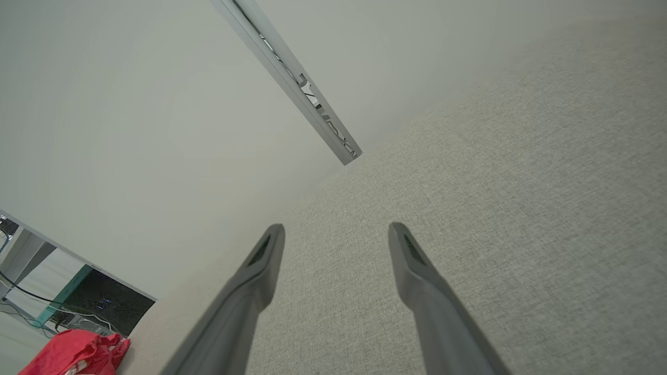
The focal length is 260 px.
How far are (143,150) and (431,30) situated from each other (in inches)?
30.67

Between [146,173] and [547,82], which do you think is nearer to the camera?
[547,82]

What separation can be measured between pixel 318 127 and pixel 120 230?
719 millimetres

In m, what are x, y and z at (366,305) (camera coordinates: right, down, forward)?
(0.027, 0.094, 0.202)

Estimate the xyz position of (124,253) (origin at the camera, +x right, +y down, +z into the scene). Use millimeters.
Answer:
(-700, 227, 849)

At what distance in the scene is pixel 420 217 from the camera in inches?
9.11

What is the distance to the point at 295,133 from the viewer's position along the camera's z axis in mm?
677

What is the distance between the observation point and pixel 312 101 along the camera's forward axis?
0.642m

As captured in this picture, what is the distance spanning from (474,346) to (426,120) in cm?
35.5

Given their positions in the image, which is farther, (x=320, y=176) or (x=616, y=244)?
(x=320, y=176)

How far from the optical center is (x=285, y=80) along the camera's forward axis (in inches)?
24.12

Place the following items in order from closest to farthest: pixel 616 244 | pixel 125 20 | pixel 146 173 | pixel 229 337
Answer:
pixel 229 337, pixel 616 244, pixel 125 20, pixel 146 173

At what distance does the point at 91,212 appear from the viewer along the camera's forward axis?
2.529 feet

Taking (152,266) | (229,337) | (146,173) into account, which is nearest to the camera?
(229,337)

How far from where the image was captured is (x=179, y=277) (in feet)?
2.991

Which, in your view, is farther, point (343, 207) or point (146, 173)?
point (146, 173)

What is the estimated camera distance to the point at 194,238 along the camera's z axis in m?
0.831

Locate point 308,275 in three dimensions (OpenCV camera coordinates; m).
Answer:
(-0.025, 0.094, 0.270)

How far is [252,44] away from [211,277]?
498 mm

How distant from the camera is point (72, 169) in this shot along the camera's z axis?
0.700 m

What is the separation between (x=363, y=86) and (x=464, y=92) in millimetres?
300

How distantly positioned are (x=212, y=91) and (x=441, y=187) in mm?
592

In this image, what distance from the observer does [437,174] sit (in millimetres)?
262
